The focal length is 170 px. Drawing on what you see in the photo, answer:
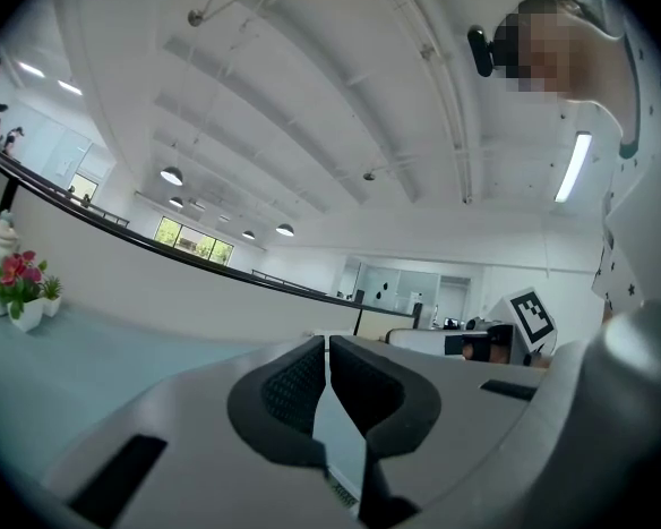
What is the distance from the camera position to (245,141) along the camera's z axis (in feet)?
10.19

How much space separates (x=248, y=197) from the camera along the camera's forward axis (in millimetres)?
5344

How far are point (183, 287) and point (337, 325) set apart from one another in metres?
0.83

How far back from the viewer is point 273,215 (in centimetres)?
624.1

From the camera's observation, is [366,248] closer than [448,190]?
No

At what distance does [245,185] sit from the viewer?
15.174 ft

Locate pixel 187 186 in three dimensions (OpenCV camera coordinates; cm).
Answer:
(-497.4, -265.5, 448.7)

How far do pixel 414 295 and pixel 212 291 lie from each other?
5.25 meters

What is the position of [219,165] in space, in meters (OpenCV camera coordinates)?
(-3.215, -2.816, 3.917)

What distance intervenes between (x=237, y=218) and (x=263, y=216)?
100.4 centimetres

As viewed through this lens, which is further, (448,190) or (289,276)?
(289,276)

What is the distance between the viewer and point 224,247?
5.81 metres

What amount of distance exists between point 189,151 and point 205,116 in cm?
155.0

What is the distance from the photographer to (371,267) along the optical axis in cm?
588.4

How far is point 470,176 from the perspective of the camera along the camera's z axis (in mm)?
2147

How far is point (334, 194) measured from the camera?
14.857 ft

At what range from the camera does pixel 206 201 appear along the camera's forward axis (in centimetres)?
493.8

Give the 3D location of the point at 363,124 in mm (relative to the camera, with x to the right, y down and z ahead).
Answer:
(513, -2057, 2038)

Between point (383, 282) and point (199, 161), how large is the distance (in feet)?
21.88

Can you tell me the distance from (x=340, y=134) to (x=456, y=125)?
6.259 feet

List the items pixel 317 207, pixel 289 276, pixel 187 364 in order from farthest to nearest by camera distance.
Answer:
pixel 289 276
pixel 317 207
pixel 187 364

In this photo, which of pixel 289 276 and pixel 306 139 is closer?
pixel 306 139

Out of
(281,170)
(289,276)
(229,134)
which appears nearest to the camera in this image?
(229,134)
